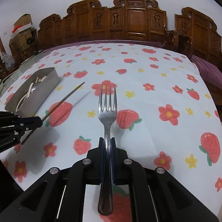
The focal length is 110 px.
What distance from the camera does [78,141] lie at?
0.190 m

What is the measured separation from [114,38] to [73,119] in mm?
1246

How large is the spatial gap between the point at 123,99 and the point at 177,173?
7.87 inches

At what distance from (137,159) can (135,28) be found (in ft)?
4.297

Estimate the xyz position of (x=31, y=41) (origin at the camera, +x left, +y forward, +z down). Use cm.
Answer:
(135.5, 112.2, -124.5)

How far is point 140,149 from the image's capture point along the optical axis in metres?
0.171

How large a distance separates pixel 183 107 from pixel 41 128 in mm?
358

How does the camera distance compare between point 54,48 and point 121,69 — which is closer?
point 121,69

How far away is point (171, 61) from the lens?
1.281ft

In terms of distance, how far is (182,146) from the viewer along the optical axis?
6.43 inches

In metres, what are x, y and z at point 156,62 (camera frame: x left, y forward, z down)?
(-0.189, 0.376, -0.202)

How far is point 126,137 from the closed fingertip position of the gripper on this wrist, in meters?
0.070

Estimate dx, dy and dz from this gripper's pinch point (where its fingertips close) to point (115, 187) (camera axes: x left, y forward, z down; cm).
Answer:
(-1.2, 0.5, 7.8)

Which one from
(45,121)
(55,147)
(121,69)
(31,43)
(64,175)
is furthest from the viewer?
(31,43)

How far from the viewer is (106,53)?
1.492ft

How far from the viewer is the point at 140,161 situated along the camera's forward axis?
15.8cm

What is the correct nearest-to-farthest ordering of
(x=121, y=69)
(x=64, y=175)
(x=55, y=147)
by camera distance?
(x=64, y=175)
(x=55, y=147)
(x=121, y=69)

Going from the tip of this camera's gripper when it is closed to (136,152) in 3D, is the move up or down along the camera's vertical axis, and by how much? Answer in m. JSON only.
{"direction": "down", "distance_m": 0.030}

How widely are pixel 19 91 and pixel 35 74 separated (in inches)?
3.76

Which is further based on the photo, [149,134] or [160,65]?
[160,65]

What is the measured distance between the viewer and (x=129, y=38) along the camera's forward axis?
1.019m

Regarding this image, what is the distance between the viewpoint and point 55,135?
0.657ft

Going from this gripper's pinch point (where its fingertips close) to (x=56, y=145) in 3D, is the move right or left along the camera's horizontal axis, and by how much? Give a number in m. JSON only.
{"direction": "left", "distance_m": 0.106}

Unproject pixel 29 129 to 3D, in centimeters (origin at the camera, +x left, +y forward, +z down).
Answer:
(14.9, 14.9, 3.2)

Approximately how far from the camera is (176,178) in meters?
0.127

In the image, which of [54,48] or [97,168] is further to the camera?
[54,48]

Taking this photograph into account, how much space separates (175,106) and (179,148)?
0.358 feet
